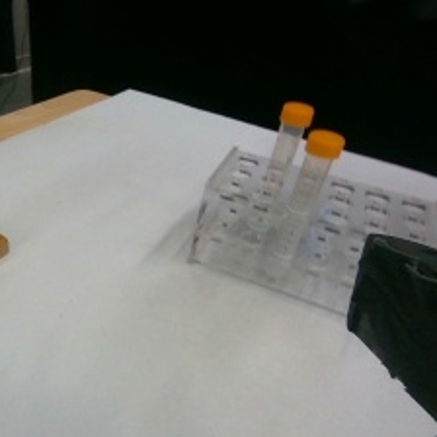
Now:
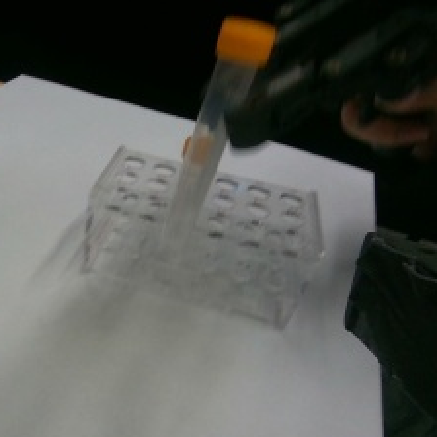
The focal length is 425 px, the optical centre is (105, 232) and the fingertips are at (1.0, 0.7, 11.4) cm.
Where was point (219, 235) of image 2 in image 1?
[335, 233]
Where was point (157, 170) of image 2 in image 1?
[269, 170]
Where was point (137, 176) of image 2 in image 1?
[250, 174]
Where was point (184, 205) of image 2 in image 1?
[296, 204]
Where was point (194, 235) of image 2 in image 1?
[307, 231]
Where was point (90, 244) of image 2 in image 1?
[200, 235]
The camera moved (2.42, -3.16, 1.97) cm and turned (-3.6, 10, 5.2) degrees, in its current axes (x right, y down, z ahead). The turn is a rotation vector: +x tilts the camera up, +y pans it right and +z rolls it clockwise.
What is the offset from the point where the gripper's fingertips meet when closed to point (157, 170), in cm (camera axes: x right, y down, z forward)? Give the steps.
Match in image 1: (269, 170)
Lens distortion: small
With the camera's turn undone = (269, 170) rotated by (3.6, -10, -5.2) degrees = (183, 135)
Disparity in y = 135 - 170 = -35 px
Pixels from centre = 135 - 232 = -97 px
Depth = (focal length * move down - pixels from centre * move ahead) / disparity = (425 * (-3.16) - (-97) * 1.97) / (-35) = (-1343 - (-191.09)) / (-35) = -1151.91 / (-35) = 32.9 cm
Right of the camera = (x - centre x) * depth / focal length = (157 - 105) * 32.9 / 425 = 4.0 cm
Down from the camera = (y - centre y) * depth / focal length = (170 - 232) * 32.9 / 425 = -4.8 cm
From the fingertips = (right, down, depth) - fingertips = (4.0, -4.8, 32.9) - (1.0, 0.7, 11.4) = (3.0, -5.5, 21.5) cm
Would the fingertips close on that exact spot? no
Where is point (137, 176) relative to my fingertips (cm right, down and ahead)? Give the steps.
Match in image 1: (250, 174)
Lens distortion: small
With the camera's turn undone = (250, 174) rotated by (3.6, -10, -5.2) degrees = (166, 140)
Disparity in y = 140 - 176 = -36 px
Pixels from centre = 140 - 232 = -92 px
Depth = (focal length * move down - pixels from centre * move ahead) / disparity = (425 * (-3.16) - (-92) * 1.97) / (-36) = (-1343 - (-181.24)) / (-36) = -1161.76 / (-36) = 32.3 cm
Right of the camera = (x - centre x) * depth / focal length = (137 - 105) * 32.3 / 425 = 2.4 cm
Down from the camera = (y - centre y) * depth / focal length = (176 - 232) * 32.3 / 425 = -4.3 cm
From the fingertips = (right, down, depth) - fingertips = (2.4, -4.3, 32.3) - (1.0, 0.7, 11.4) = (1.4, -5.0, 20.9) cm
Would the fingertips close on that exact spot? no
